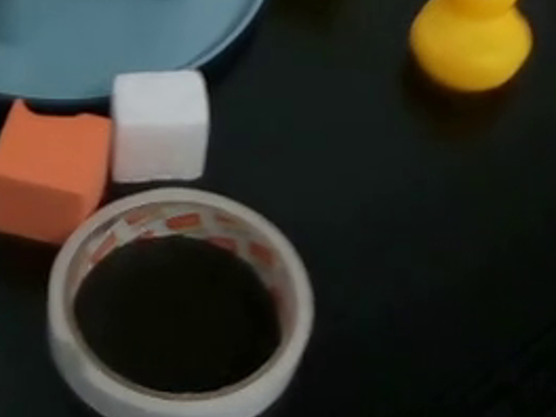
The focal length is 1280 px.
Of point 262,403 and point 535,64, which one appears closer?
point 262,403

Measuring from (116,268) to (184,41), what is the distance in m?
0.122

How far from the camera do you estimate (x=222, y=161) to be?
20.15 inches

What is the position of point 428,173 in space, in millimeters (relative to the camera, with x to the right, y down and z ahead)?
(60, -14, 525)

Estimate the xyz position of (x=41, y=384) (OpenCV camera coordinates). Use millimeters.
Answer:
(-81, 60, 434)

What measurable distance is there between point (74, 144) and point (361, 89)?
0.140 meters

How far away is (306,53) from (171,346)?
164 mm

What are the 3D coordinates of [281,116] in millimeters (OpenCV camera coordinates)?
(1, -37, 532)

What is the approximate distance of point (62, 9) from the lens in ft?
1.792

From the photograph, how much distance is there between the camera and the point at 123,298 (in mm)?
461

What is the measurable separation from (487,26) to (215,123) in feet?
0.396

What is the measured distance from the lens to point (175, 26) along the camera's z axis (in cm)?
55.2

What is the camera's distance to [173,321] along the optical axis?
0.458 meters

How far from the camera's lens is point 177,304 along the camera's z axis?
46.3 cm

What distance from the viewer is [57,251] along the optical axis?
1.547 ft

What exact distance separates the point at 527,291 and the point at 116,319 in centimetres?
15.7

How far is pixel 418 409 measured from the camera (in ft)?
1.486

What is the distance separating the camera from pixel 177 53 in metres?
0.542

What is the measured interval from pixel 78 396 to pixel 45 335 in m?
0.028
